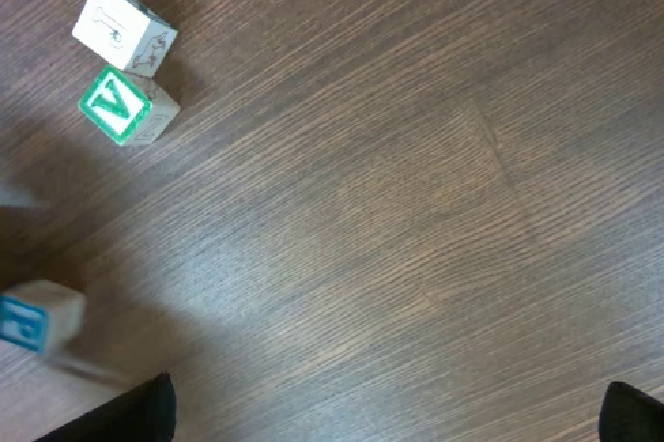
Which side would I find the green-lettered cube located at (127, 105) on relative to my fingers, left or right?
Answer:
Left
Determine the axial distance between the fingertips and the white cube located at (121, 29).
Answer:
16.5 cm
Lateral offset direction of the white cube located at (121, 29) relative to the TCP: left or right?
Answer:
Left
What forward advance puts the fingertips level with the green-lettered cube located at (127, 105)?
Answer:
15.9 cm
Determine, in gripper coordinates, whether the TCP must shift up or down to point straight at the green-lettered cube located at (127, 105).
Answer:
Up
